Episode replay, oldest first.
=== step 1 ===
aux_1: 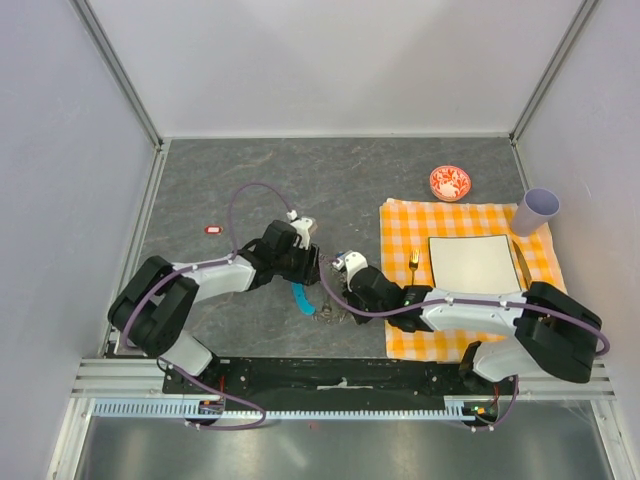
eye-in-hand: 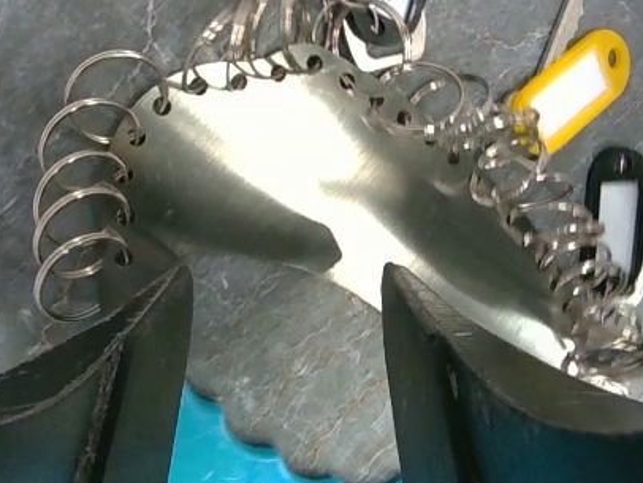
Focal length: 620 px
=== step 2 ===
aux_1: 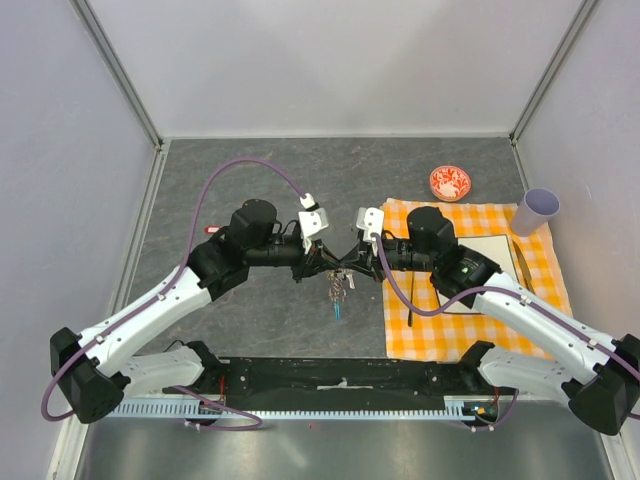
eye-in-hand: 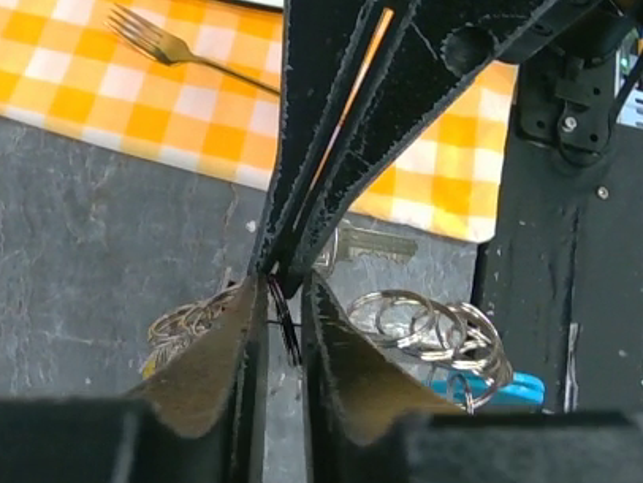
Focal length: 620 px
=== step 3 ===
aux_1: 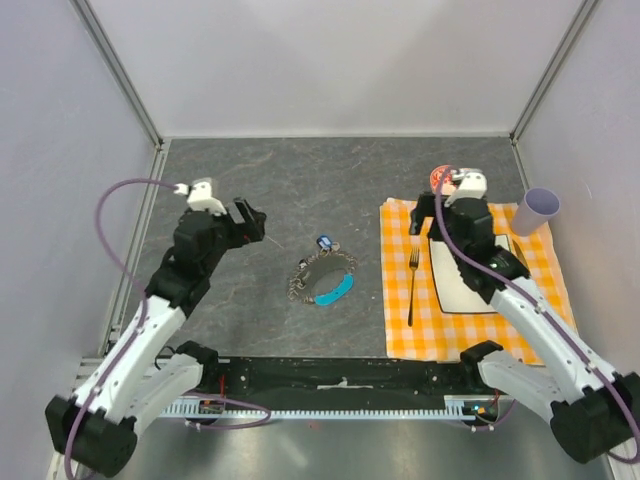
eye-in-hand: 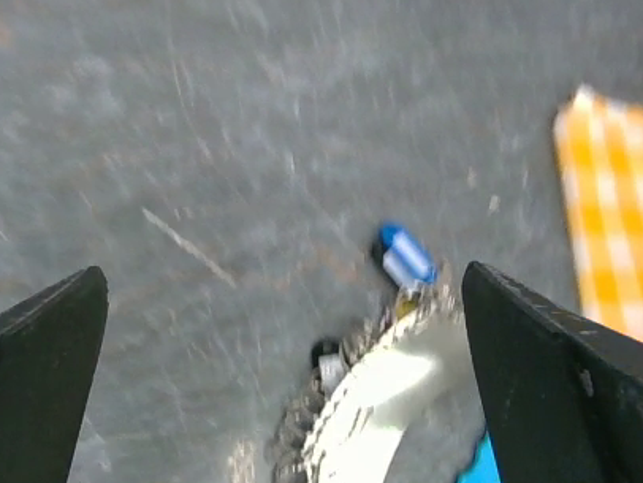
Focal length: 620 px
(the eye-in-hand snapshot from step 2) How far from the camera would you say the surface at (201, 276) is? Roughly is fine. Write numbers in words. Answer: Thirty-nine centimetres
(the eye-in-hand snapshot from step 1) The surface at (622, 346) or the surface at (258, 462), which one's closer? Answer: The surface at (258, 462)
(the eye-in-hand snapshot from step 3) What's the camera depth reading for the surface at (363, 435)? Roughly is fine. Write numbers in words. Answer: Thirty-seven centimetres
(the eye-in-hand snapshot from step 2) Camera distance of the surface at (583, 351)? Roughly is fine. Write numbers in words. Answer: Forty-one centimetres
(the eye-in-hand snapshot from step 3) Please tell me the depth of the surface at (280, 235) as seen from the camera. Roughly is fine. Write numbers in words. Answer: Thirty-eight centimetres
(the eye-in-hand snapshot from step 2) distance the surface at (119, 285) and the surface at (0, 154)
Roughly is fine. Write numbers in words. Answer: Twelve centimetres
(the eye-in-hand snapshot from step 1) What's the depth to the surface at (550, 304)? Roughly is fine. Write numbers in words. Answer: Twenty centimetres
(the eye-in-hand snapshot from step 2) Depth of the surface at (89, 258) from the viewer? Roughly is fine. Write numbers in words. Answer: Thirty-eight centimetres
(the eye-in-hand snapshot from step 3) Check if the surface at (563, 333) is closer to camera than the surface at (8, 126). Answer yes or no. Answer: Yes
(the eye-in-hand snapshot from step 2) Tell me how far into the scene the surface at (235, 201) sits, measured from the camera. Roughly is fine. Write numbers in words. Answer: Forty-one centimetres
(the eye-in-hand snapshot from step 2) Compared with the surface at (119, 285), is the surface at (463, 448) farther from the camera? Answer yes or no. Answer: No
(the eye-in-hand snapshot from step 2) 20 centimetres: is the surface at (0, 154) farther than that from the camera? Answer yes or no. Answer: Yes
